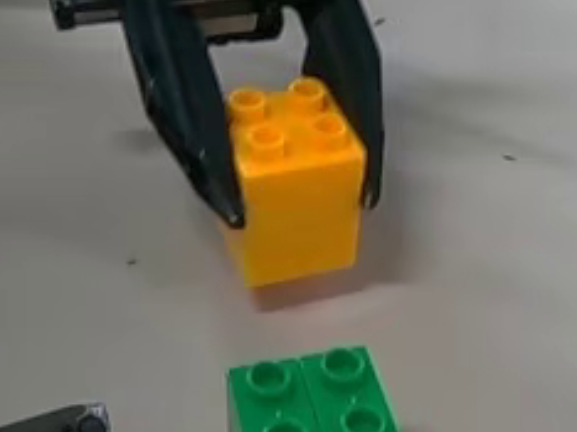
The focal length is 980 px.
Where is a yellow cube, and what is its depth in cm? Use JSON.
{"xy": [294, 141], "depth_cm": 23.2}
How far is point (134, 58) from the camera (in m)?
0.240
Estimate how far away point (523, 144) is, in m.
0.310
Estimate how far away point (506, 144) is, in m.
0.310
